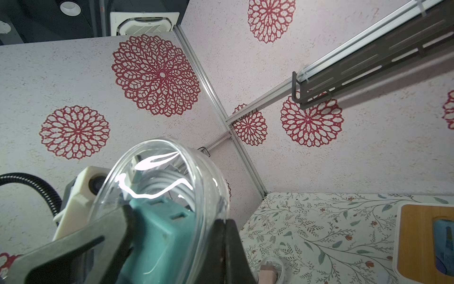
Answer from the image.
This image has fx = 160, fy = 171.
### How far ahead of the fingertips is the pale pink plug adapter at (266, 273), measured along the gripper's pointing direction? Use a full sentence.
Along the tool axis, the pale pink plug adapter at (266, 273) sits beyond the tool tip by 167 millimeters.

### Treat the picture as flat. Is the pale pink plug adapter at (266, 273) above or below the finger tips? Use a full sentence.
In the picture, the pale pink plug adapter at (266, 273) is below the finger tips.

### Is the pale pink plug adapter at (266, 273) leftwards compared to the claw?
no

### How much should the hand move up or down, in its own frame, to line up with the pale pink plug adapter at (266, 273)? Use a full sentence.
The TCP, moving up or down in the gripper's frame to center on the pale pink plug adapter at (266, 273), needs to go 400 millimeters down.

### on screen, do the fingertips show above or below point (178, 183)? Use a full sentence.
In the picture, the fingertips are below point (178, 183).

